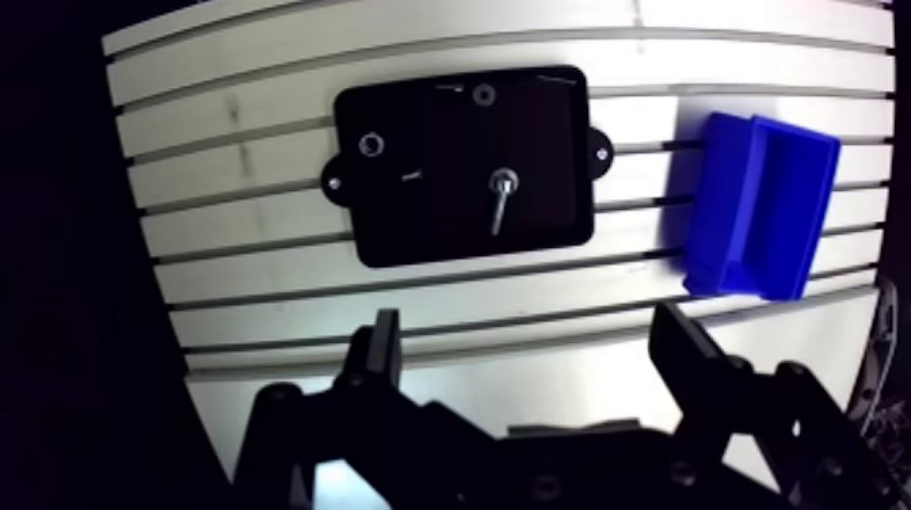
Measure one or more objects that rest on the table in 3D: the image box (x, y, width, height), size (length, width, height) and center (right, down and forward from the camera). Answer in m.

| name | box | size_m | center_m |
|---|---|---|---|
| black tray | [323, 66, 290, 201] | [0.227, 0.149, 0.017] | [0.011, -0.071, 0.417] |
| blue plastic bin | [685, 114, 156, 186] | [0.162, 0.112, 0.075] | [0.270, -0.040, 0.406] |

